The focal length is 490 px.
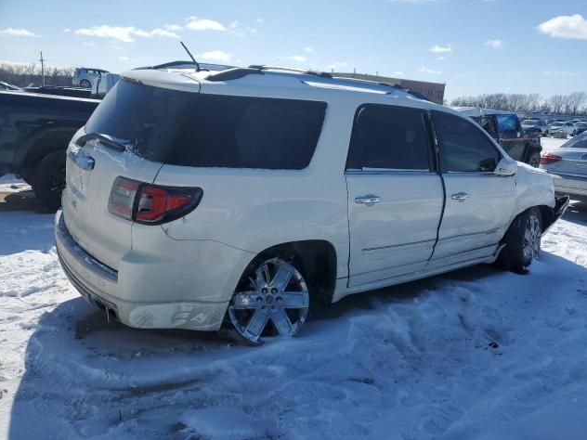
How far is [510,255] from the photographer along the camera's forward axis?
531 centimetres

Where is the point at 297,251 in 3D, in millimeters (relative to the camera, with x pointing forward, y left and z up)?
(3455, -29, -218)

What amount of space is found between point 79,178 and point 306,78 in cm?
178

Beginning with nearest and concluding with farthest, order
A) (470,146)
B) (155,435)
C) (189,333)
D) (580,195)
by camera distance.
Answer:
(155,435), (189,333), (470,146), (580,195)

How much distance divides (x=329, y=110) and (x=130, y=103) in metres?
1.35

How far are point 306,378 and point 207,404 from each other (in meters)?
0.65

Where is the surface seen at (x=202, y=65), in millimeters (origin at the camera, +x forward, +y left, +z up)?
(3785, 694, 1185)

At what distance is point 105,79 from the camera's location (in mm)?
17309

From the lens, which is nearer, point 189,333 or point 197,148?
point 197,148

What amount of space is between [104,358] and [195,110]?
167 cm

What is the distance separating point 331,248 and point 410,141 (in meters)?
1.22

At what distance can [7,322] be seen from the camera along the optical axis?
350 centimetres

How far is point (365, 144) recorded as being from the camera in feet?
12.1

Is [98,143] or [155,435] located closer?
[155,435]

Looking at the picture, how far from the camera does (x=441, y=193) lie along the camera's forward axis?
417cm

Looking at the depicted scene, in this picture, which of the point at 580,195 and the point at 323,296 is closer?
the point at 323,296

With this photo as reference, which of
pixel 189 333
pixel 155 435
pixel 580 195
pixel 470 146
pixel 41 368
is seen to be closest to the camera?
pixel 155 435

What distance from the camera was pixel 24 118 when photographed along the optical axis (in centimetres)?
623

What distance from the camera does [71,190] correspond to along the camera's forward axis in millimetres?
3423

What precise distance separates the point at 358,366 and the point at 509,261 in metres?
2.82

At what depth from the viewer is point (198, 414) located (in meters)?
2.70

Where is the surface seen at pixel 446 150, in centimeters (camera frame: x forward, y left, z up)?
(432, -134, 61)

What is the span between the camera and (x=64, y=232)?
11.6 feet
